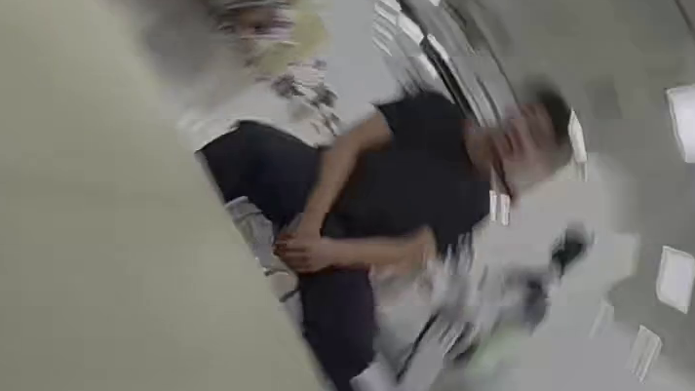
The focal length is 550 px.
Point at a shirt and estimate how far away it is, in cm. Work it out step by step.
Position in the image: (414, 183)
Edges: (398, 237), (457, 107)
Apparent size = sqrt((457 - 398)^2 + (237 - 107)^2) = 143 px
Physical size ≈ 40.6 cm
Depth = focal length * physical size / apparent size = 550 * 40.6 / 143 = 156.2 cm
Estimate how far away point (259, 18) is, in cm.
664.8
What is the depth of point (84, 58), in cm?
68.9
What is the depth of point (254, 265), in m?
1.090
